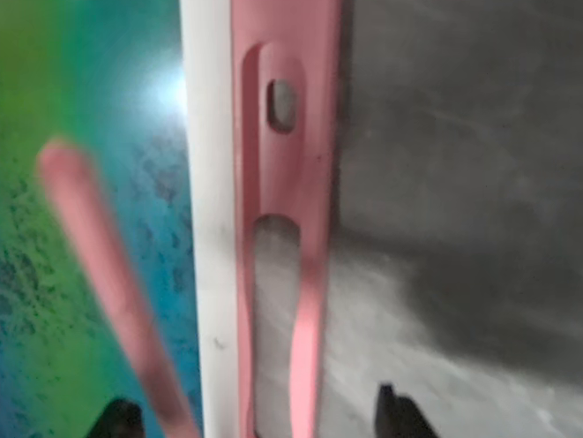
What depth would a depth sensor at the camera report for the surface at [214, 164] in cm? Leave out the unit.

10.4

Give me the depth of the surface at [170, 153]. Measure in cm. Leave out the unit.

10.5

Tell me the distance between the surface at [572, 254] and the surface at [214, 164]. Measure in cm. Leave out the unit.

5.7

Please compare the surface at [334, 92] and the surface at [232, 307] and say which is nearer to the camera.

surface at [334, 92]

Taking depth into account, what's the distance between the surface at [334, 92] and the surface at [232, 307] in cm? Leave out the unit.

4.8

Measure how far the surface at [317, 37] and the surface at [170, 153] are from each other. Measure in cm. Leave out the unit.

3.5

